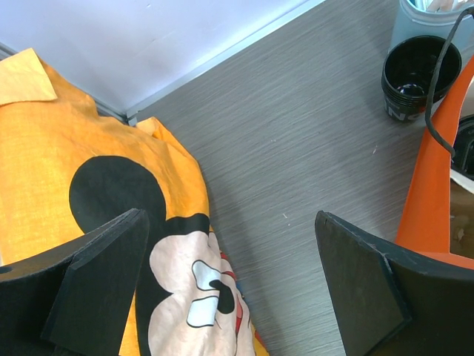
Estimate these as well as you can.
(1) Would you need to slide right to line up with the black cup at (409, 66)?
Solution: Yep.
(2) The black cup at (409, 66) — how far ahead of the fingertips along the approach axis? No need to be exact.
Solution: Roughly 0.32m.
